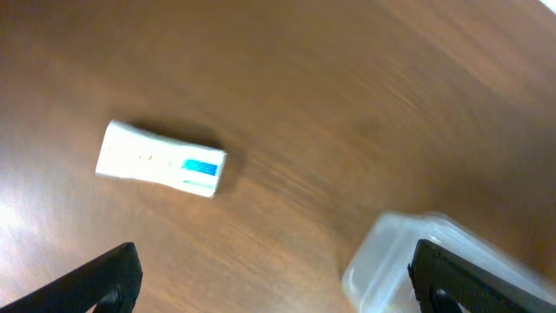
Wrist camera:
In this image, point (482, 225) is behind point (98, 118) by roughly 0.06 meters.
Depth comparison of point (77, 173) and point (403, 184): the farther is point (403, 184).
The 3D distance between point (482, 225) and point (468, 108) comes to 0.16 meters.
